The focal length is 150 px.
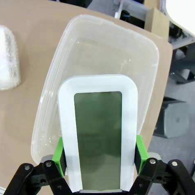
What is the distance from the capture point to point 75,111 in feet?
0.37

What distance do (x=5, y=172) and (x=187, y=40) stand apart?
97.3cm

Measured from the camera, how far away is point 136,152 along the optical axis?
4.74 inches

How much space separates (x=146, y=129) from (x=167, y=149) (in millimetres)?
1323

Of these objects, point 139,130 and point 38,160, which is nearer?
point 38,160

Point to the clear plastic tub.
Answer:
(102, 69)

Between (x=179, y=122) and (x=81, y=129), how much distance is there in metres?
1.09

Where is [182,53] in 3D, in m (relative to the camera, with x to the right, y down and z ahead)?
(0.925, -0.481, 1.383)

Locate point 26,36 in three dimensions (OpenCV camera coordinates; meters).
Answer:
(-0.191, -0.163, 0.343)

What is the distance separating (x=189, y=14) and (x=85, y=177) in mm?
628

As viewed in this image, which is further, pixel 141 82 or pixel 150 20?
pixel 150 20

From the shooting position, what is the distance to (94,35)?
0.35m

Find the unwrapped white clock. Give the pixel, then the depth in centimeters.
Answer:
(97, 129), 11.6 centimeters

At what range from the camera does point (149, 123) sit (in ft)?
1.37

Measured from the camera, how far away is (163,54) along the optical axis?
418 millimetres

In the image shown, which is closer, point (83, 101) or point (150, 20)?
point (83, 101)

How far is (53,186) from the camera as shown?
0.08 meters

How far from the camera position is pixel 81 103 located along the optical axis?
111mm

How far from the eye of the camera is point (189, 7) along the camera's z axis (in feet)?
1.43
